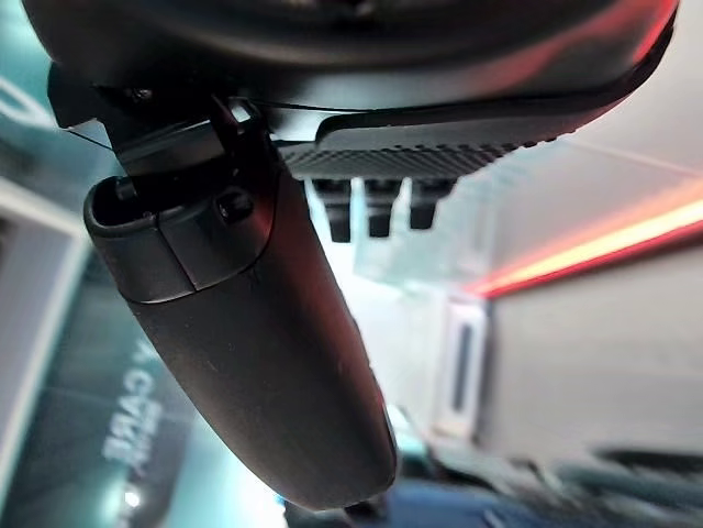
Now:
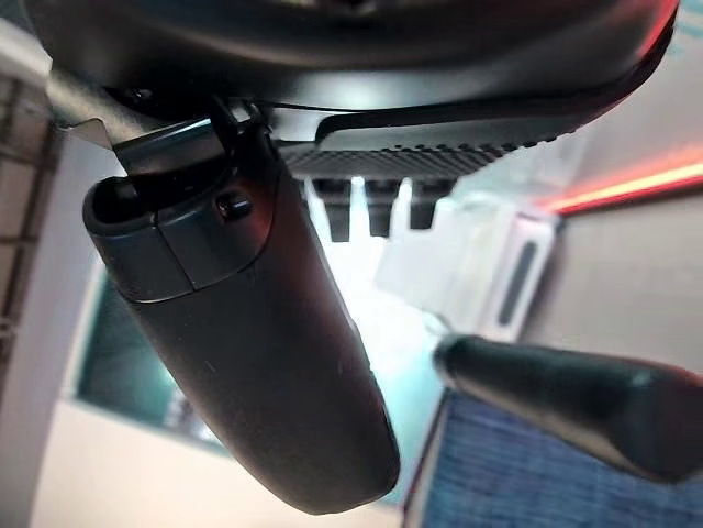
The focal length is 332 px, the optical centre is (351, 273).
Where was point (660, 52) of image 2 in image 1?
on the gripper
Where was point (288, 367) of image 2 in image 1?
on the gripper
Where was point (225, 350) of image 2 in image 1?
on the gripper
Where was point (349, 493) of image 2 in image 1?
on the gripper
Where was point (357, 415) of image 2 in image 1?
on the gripper
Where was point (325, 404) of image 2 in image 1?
on the gripper
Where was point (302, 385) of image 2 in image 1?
on the gripper
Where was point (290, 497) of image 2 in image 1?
on the gripper
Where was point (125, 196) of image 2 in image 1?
on the gripper
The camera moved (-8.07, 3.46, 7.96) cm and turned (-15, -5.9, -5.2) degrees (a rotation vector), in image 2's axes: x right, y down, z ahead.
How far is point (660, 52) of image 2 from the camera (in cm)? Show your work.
In image 1: it moves with the camera, so can't triangulate
Estimated depth: about 5.5 cm
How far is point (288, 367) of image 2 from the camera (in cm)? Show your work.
In image 1: it moves with the camera, so can't triangulate
Estimated depth: about 6.7 cm
